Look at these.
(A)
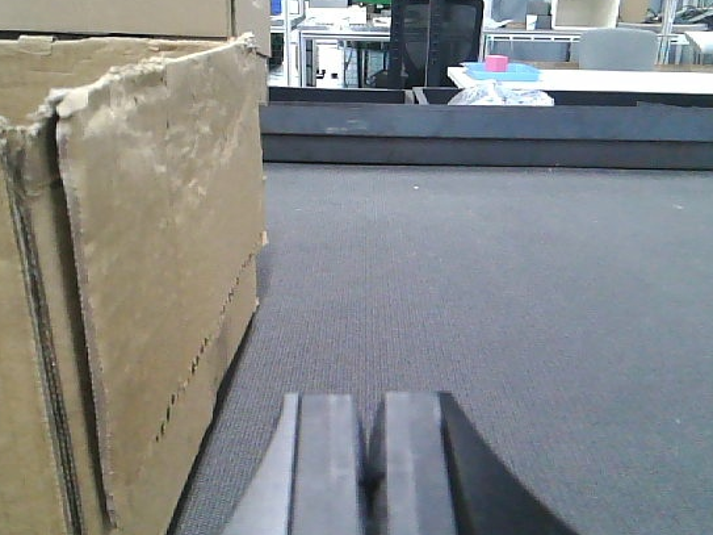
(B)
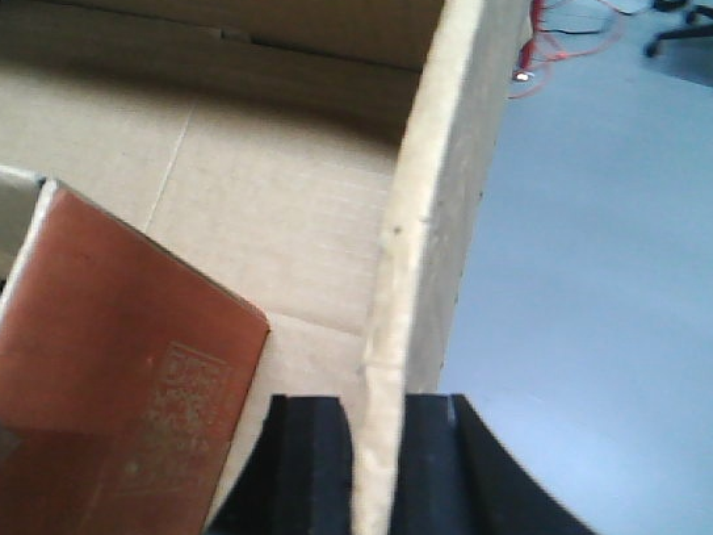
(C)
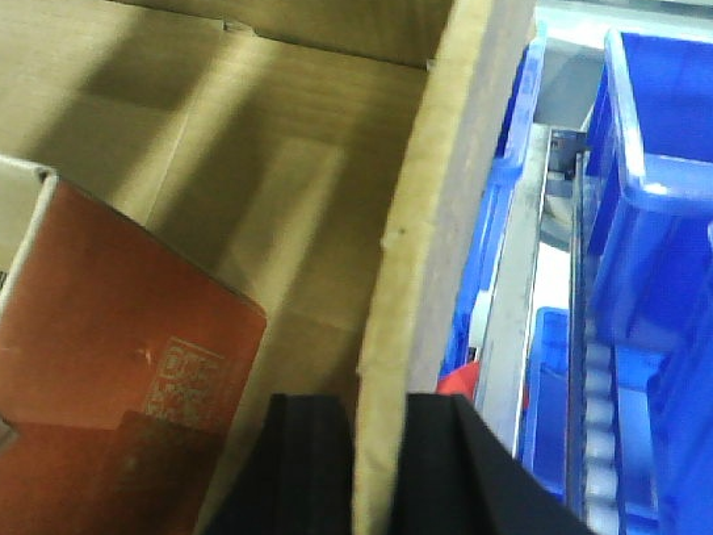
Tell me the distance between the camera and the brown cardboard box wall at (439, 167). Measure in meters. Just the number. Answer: 0.096
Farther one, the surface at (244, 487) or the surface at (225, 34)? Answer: surface at (225, 34)
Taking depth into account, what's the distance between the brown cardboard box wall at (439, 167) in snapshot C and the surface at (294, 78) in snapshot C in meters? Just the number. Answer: 0.236
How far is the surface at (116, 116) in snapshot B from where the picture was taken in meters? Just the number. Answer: 0.328
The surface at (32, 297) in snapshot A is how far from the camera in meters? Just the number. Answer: 0.170
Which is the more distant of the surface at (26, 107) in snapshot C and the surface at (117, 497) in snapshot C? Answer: surface at (26, 107) in snapshot C
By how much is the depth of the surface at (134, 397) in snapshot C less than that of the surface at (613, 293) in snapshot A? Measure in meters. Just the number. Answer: 0.326
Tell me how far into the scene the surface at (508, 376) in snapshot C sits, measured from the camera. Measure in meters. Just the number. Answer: 0.508
